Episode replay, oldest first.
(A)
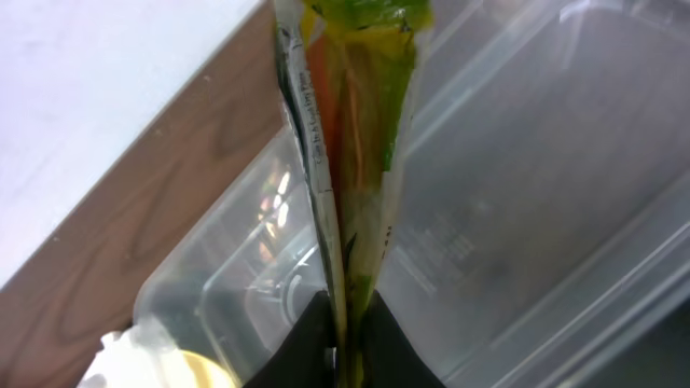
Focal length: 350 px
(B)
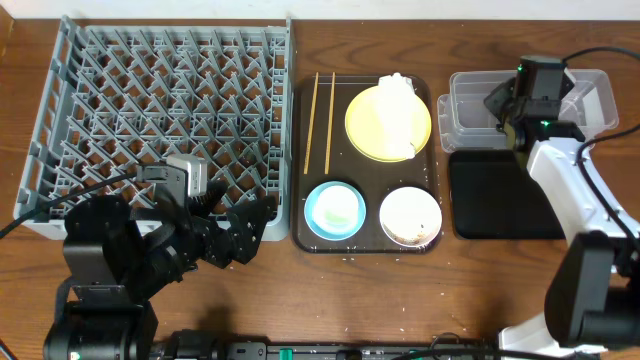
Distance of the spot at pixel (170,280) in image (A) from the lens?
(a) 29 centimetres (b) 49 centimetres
a

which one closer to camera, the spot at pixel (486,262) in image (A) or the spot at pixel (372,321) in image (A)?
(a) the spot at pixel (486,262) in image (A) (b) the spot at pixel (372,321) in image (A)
b

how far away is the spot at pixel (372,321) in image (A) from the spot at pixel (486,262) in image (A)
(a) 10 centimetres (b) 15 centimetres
b

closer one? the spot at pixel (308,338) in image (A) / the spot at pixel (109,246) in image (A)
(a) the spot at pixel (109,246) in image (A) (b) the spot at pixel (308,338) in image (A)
b

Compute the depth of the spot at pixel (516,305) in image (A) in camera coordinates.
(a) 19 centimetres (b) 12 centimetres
a

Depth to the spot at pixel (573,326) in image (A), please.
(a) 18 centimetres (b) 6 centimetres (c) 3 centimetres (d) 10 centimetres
a

